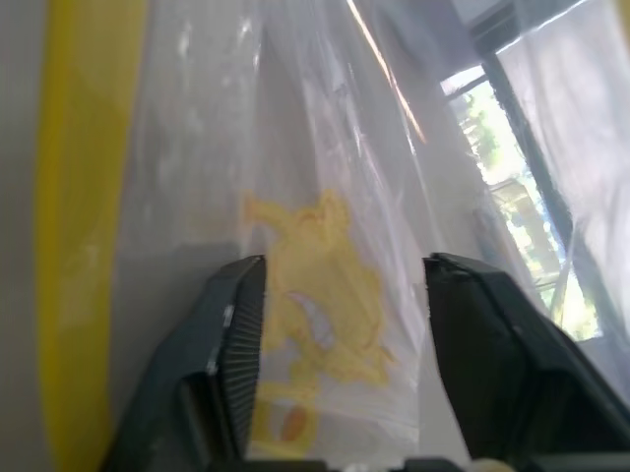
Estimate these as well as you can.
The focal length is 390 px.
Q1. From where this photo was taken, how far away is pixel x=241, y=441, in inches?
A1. 2.8 inches

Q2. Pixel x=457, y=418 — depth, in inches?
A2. 3.1 inches

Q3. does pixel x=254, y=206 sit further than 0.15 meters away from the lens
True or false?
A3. false

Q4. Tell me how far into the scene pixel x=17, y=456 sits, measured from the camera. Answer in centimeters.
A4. 6.9 centimeters

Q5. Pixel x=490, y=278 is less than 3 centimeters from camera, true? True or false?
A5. false

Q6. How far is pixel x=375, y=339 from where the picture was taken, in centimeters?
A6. 15.4 centimeters

